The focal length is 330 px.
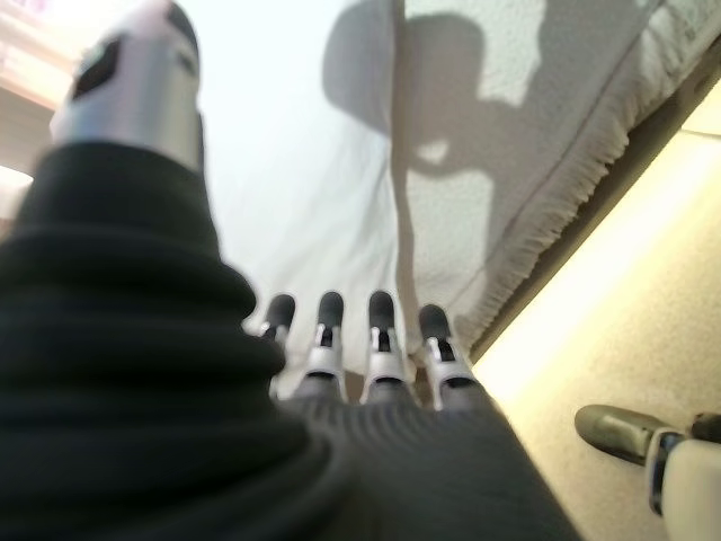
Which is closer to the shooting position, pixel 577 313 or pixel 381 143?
pixel 381 143

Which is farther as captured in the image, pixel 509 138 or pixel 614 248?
pixel 614 248

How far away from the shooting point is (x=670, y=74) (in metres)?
0.337

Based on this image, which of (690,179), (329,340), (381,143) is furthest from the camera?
(690,179)

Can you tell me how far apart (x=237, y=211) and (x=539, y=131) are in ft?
1.069

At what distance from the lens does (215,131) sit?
1.395 feet

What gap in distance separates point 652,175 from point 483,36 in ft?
1.131

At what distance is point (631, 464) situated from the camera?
425 millimetres

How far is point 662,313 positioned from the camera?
449mm

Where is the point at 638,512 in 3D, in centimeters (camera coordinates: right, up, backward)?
(37.9, -29.3, -40.6)

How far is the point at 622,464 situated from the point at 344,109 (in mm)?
557

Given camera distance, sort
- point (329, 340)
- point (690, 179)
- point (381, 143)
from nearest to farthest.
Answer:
point (329, 340), point (381, 143), point (690, 179)

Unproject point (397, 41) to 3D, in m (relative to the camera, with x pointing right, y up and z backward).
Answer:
(0.066, 0.232, -0.337)

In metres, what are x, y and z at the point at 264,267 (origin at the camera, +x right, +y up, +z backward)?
(-0.073, 0.007, -0.368)

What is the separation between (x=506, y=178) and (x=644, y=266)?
0.303 metres

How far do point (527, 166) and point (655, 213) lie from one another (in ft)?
0.948

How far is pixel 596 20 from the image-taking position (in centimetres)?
30.9

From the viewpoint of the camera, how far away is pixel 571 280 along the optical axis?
506 millimetres

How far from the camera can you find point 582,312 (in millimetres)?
507

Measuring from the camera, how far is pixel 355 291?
34.9 cm

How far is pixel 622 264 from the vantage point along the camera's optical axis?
0.490 m

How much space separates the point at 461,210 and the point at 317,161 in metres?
0.159
